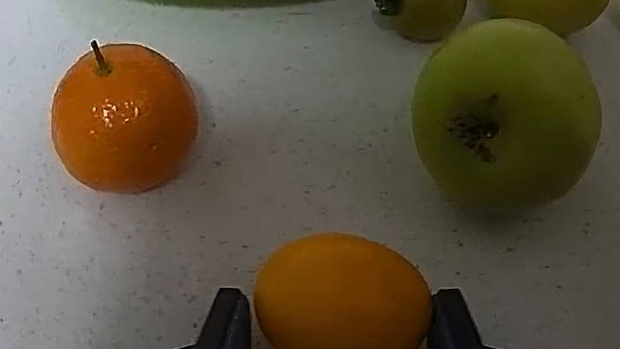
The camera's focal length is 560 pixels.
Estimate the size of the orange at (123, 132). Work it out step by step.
True span ≈ 3.9 cm
Edge pixels: (121, 192), (128, 43)
Apparent span = sqrt((128 - 121)^2 + (192 - 43)^2) = 149 px
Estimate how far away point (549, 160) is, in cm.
12.5
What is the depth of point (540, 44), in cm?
12.7
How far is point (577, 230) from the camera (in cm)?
15.0
